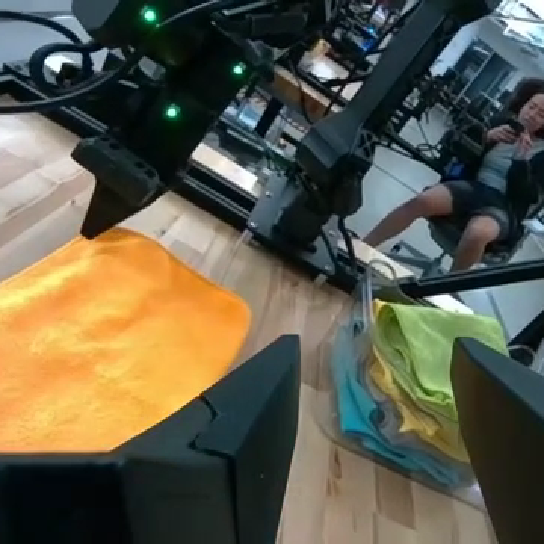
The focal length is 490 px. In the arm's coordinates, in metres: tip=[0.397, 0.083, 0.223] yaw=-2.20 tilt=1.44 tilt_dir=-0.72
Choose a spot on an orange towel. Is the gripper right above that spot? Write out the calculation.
Orange towel: pixel (92, 342)
Spot straight below the gripper: below the image
Offset right in the image ≈ -0.085 m
Offset up in the image ≈ 0.205 m
Image right, in the arm's axes = (cos(yaw), sin(yaw)) = (cos(-2.20), sin(-2.20)) = (-0.589, -0.808)
Image up, in the arm's axes = (-sin(yaw), cos(yaw)) = (0.808, -0.589)
Move = offset right * image right + offset up * image up = -0.085 * (-0.589, -0.808) + 0.205 * (0.808, -0.589) = (0.216, -0.052) m
New position = tip + move = (0.397, 0.083) + (0.216, -0.052) = (0.613, 0.031) m
Distance to move = sqrt(0.216^2 + (-0.052)^2) = 0.222 m
Lined up (within 0.02 m)? 0.222 >= 0.02, so no
